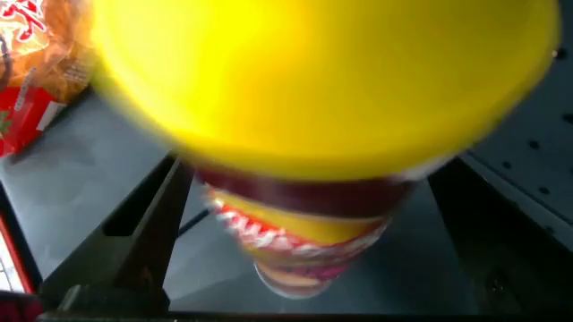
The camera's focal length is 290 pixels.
1. Tell which is farther away: the point at 484,165 or the point at 64,216. Use a full sentence.
Looking at the point at 484,165 and the point at 64,216, the one further back is the point at 64,216.
2. Checking: how far is the point at 555,171 from my camera right now? Tell me briefly.
The camera is separated from the point at 555,171 by 17.3cm.
3. Estimate the extra distance from the camera to the point at 76,172 compared with the point at 72,272. Use a full sentence.
The camera's distance to the point at 76,172 is greater than its distance to the point at 72,272 by 19.2cm.
4. how far away is the point at 80,29 from the camera in this shot
Use a full sentence.
From the viewpoint of this photo, the point at 80,29 is 25.3cm away.
5. Quick one: depth of the point at 557,290? Tell me briefly.
From the lens, the point at 557,290 is about 6.5cm away.
